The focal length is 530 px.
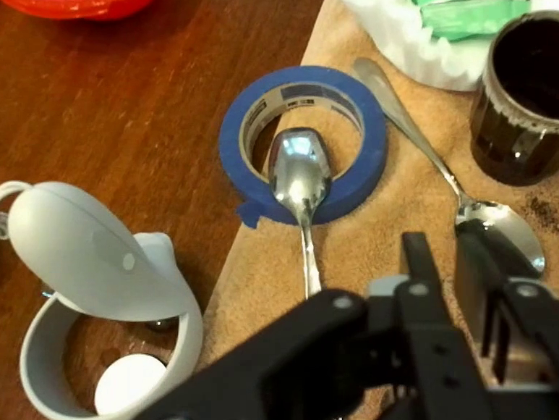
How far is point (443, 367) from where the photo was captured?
0.089 m

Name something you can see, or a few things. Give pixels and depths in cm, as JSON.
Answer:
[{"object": "glazed brown mug", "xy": [519, 140], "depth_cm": 27.9}]

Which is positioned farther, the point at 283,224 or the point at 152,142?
the point at 152,142

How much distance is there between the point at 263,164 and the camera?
36.7 cm

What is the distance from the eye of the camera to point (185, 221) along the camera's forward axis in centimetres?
36.1

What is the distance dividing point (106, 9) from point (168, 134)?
0.320ft

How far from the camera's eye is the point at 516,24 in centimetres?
28.3

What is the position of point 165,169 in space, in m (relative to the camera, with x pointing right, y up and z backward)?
(-0.078, 0.028, -0.381)

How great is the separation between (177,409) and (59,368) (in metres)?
0.267

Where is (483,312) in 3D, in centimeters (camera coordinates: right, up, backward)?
(5.3, -2.7, -13.2)

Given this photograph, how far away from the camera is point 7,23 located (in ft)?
1.529

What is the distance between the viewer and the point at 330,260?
0.330 m

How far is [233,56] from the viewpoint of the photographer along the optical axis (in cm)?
41.9

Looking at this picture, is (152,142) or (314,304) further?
(152,142)

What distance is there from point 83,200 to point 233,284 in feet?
0.398

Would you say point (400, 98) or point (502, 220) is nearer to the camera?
point (502, 220)

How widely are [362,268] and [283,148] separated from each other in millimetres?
90

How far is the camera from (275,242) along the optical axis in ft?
1.118
